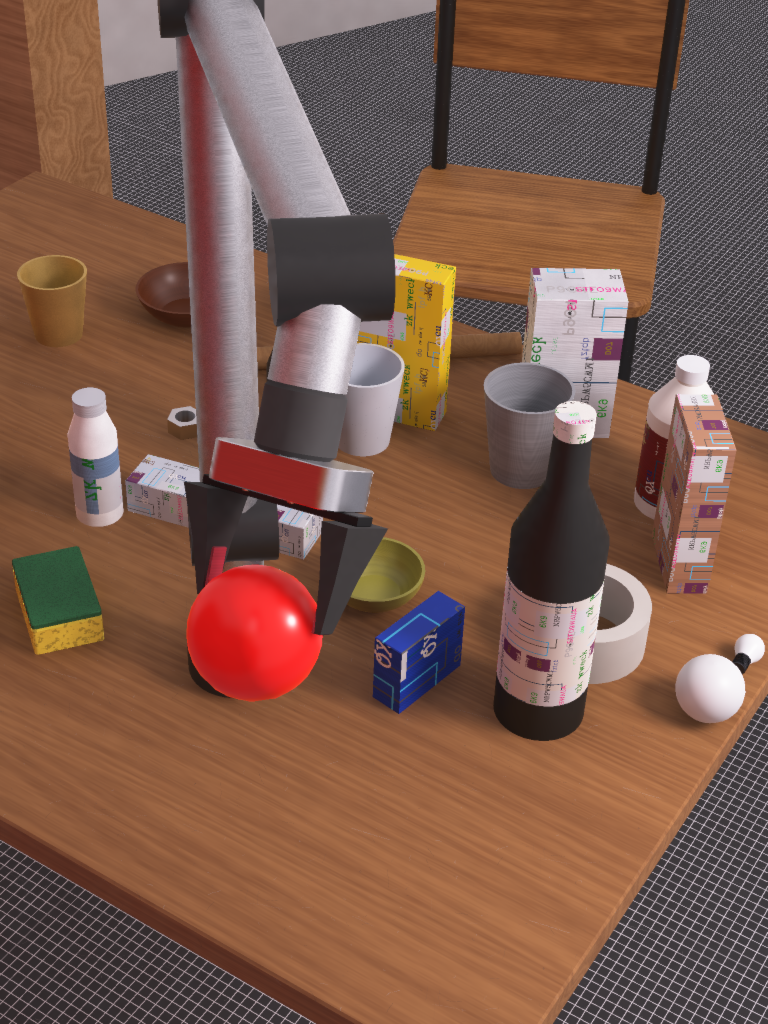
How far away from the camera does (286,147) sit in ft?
3.235

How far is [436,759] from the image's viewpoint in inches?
52.16

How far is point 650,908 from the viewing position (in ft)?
7.369

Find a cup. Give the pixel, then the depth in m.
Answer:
[521,430], 1.555 m

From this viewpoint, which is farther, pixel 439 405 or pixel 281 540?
pixel 439 405

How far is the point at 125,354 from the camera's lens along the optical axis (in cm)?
177.7

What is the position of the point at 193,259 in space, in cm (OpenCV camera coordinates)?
(-13.6, -18.1, 117.5)

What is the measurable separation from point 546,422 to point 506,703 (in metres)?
0.325

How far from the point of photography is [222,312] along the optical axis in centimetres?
118.7

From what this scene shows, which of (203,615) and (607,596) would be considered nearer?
(203,615)

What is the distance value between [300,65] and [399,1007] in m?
3.638

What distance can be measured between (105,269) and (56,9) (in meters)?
0.667

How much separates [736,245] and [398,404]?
2.240 meters

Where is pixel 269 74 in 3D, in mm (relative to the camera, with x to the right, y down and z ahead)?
(-71, -272, 1021)

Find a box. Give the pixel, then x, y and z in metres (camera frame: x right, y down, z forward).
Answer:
(579, 332), at (0.191, -0.175, 1.601)

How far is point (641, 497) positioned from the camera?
5.183 ft

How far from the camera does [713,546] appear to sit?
146.0cm

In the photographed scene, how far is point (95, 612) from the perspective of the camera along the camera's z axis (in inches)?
55.03

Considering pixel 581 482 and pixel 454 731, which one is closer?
pixel 581 482
